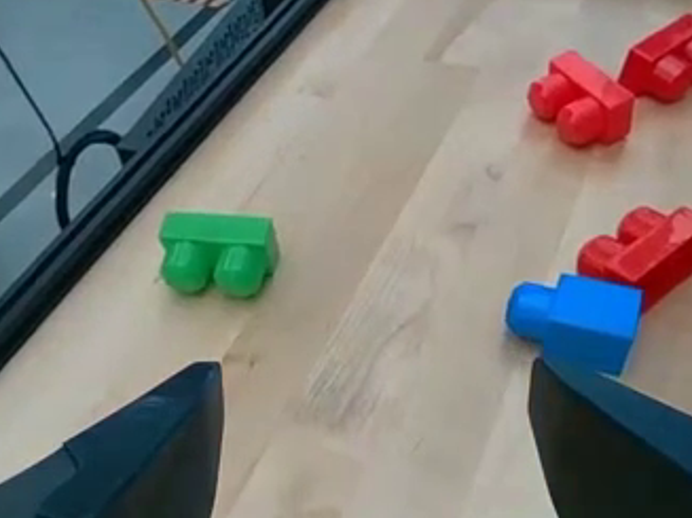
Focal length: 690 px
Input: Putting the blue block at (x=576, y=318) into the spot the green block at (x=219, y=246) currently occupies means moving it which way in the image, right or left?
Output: Left.
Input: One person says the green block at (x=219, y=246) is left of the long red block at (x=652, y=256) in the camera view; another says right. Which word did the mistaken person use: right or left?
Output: Right.
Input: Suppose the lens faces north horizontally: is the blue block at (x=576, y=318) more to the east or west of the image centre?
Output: East.
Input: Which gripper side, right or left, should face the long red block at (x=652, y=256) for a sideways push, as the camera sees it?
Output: Right.
